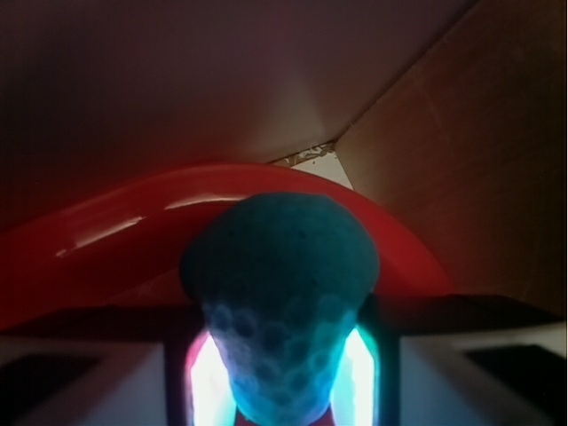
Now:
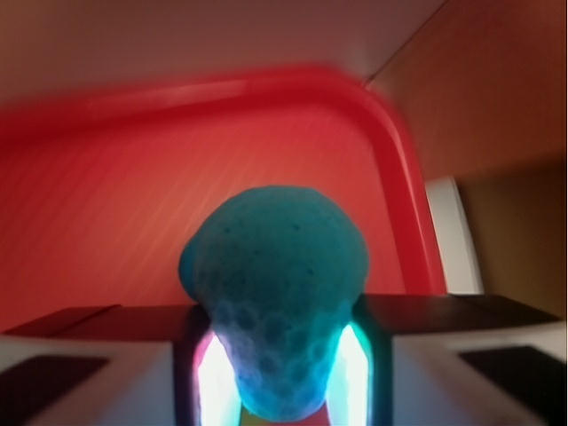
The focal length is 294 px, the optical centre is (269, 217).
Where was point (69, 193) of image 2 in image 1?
out of view
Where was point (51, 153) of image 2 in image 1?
out of view
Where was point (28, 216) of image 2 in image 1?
out of view
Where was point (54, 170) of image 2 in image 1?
out of view
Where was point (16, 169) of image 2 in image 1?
out of view
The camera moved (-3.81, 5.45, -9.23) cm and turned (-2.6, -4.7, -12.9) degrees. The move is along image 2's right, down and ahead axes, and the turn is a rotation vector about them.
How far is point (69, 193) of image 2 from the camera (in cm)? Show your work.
In image 1: out of view, so can't triangulate
Estimated depth ≈ 13.1 cm
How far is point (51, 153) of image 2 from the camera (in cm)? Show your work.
In image 1: out of view, so can't triangulate
Estimated depth ≈ 12.7 cm
